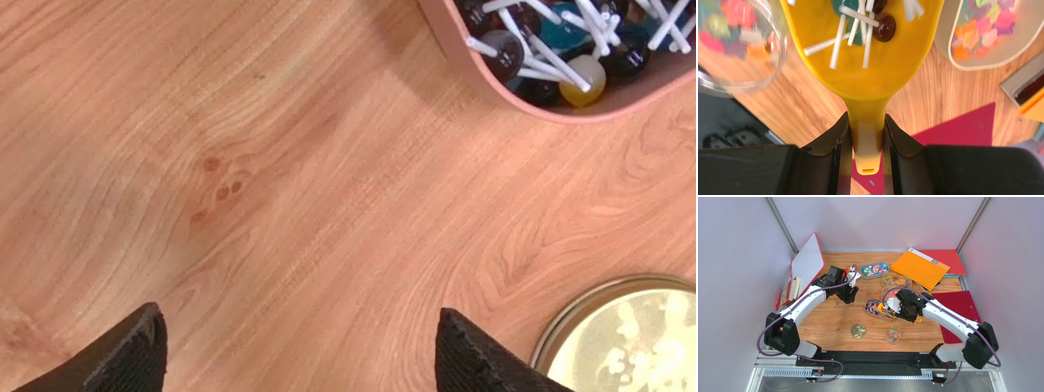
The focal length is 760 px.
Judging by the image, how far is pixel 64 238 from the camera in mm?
260

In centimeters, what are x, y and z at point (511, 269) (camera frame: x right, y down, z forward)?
(5.9, 2.7, 28.1)

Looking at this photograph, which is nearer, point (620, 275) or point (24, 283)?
point (24, 283)

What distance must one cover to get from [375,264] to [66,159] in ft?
0.37

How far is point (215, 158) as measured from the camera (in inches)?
10.28

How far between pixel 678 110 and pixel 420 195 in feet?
0.31

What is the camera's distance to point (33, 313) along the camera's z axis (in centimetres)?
26.3

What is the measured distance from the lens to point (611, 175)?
0.915ft

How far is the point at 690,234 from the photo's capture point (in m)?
0.29

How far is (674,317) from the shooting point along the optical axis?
0.28 metres

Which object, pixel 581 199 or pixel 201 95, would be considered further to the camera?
pixel 581 199

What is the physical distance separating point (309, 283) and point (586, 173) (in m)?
0.11

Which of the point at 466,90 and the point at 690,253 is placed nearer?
the point at 466,90

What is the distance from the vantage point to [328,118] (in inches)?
10.37

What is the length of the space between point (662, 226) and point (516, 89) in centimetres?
8.2

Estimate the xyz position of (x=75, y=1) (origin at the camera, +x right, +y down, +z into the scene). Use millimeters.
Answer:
(-90, -64, 247)

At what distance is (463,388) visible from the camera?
121 mm

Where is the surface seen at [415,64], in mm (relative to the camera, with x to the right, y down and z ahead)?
(22, -44, 264)

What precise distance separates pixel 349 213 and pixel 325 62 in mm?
53

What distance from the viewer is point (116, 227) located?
262 millimetres

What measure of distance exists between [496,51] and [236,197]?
0.10 metres
